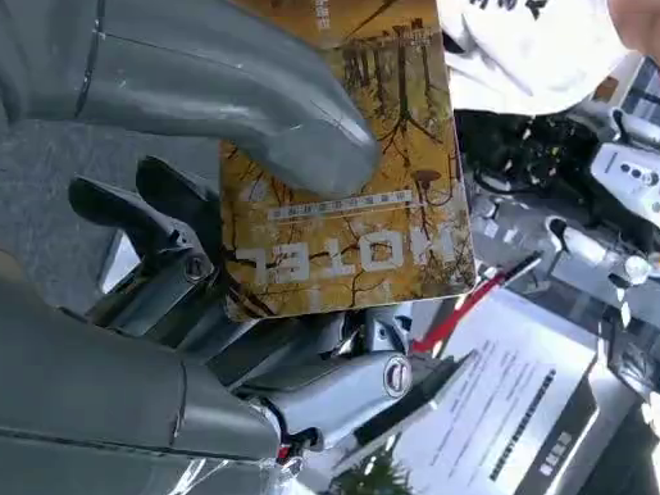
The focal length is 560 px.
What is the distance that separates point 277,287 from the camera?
12.7 centimetres

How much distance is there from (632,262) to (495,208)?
542 mm

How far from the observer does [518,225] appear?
83.94 inches

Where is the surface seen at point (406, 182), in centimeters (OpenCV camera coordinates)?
(1.7, -1.4, 12.1)

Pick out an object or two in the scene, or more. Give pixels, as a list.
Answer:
- card (397,163)

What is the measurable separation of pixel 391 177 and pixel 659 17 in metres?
1.015

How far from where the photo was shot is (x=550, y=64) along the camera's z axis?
1.051 m

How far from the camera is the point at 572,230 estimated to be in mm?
1947

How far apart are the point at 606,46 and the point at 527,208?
1.057 m

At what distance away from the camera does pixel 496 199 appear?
2104 millimetres

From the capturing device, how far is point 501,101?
3.730 ft

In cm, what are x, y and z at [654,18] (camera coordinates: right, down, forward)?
(55.3, -39.0, 90.6)

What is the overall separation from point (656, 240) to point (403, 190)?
2069 millimetres

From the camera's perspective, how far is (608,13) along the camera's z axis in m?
1.002

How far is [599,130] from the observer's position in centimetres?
208.5
